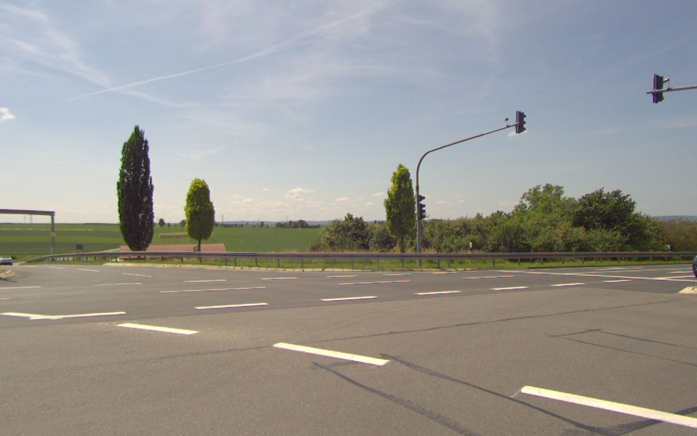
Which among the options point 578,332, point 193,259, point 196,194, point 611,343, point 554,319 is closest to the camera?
point 611,343

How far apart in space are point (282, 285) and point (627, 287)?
987 cm

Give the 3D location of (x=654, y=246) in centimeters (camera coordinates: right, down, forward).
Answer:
(2342, 213, 3871)

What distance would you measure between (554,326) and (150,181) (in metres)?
39.0

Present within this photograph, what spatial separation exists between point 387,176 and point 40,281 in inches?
799

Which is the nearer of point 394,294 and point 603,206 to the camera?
point 394,294

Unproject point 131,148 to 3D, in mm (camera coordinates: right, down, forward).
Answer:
(-18566, -5719, 39180)

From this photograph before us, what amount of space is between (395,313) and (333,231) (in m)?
32.4

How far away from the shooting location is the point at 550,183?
5845 centimetres

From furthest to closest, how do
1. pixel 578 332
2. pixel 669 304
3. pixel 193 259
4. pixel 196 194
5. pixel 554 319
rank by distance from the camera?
pixel 196 194, pixel 193 259, pixel 669 304, pixel 554 319, pixel 578 332

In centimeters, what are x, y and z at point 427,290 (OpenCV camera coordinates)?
(211, 191, 1311)

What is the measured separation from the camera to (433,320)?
8.07 metres

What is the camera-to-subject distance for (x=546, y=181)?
194ft

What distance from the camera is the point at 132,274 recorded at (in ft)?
60.1

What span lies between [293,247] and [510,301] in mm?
21000

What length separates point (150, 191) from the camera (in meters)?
40.6

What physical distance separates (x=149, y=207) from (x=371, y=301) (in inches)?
1369

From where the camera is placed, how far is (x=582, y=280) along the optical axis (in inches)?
669

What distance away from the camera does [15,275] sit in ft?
57.2

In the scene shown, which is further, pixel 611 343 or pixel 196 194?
pixel 196 194

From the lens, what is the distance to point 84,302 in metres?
9.78

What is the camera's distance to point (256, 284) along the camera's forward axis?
1446cm

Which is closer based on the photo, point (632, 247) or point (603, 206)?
point (632, 247)
